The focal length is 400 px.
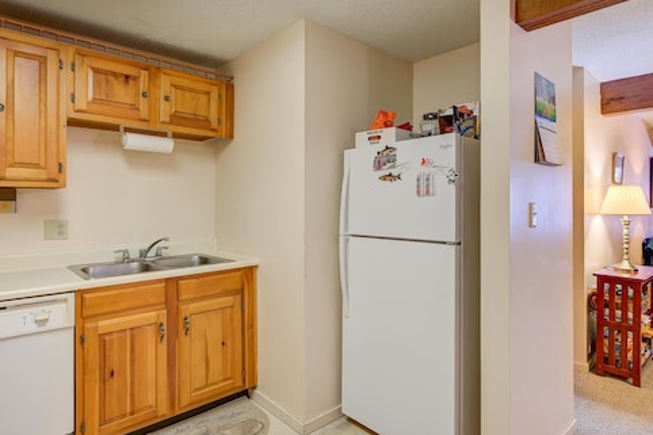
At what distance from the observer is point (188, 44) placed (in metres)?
2.58

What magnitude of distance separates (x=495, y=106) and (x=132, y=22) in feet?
6.69

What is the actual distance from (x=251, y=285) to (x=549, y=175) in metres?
1.86

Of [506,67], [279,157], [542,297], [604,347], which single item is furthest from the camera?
[604,347]

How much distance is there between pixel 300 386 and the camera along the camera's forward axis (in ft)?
7.61

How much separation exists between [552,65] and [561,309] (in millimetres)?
1302

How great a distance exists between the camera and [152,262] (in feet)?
8.76

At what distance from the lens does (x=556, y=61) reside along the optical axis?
6.92 feet

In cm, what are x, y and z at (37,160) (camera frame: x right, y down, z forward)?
(-152, -30, 204)

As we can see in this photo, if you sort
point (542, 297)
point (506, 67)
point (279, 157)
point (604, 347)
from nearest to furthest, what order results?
1. point (506, 67)
2. point (542, 297)
3. point (279, 157)
4. point (604, 347)

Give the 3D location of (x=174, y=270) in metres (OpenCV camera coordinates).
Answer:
(-0.88, 0.30, 2.28)

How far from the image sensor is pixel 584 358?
3.16 metres

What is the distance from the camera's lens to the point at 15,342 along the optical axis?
1765 mm

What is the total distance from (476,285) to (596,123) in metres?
2.40

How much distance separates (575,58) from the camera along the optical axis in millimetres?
2948

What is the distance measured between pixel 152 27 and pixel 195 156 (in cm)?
94

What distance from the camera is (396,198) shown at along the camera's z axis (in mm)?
2060

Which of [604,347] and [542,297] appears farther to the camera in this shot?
[604,347]

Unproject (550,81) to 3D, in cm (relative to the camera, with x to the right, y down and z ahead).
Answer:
(114, -69, 204)

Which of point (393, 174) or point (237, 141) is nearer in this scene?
point (393, 174)

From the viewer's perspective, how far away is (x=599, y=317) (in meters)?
3.09

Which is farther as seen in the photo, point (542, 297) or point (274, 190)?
point (274, 190)

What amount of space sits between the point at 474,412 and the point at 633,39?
255 cm
